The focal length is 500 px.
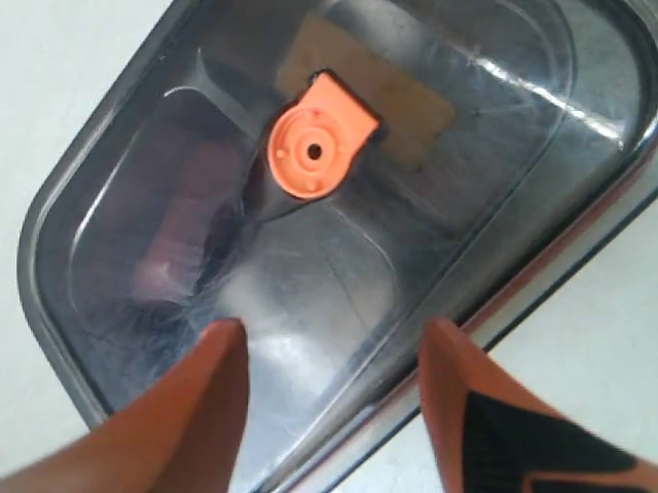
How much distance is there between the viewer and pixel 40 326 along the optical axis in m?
0.22

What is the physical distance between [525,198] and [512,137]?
0.083ft

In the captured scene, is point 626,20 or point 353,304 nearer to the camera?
point 626,20

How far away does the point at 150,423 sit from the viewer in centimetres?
7.5

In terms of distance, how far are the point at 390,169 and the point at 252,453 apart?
151 millimetres

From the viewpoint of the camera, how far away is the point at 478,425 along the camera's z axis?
0.260 feet

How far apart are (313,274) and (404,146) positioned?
7.3 cm

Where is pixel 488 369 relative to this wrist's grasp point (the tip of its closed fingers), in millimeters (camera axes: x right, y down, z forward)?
(27, -6, -28)

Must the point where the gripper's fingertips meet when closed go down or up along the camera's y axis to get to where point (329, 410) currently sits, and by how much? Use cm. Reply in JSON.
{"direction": "down", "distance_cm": 5.3}

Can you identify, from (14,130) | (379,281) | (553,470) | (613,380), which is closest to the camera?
(553,470)

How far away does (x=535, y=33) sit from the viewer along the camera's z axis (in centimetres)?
20.1

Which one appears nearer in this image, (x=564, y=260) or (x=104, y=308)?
(x=564, y=260)

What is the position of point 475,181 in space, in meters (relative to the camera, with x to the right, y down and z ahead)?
(0.061, -0.017, 0.208)

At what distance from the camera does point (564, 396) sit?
0.19m

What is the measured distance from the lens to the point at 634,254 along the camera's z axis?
0.18m

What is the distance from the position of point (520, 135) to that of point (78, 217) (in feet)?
0.64

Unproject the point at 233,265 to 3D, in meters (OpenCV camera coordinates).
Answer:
(-0.048, 0.021, 0.258)

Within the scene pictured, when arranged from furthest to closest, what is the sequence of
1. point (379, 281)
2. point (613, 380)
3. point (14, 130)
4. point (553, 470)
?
point (14, 130), point (379, 281), point (613, 380), point (553, 470)

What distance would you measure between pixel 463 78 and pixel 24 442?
1.123 feet

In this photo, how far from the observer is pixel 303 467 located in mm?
236

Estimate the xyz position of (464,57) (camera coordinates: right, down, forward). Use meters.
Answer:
(0.057, -0.070, 0.213)

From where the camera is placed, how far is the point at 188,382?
0.284 ft

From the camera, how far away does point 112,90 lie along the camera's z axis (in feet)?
0.70

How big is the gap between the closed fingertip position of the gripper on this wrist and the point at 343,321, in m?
0.11

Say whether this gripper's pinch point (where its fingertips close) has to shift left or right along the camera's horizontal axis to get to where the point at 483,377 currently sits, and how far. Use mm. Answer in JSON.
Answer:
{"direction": "right", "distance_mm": 26}

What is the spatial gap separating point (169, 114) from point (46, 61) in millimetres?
169

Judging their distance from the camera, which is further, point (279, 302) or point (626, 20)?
point (279, 302)
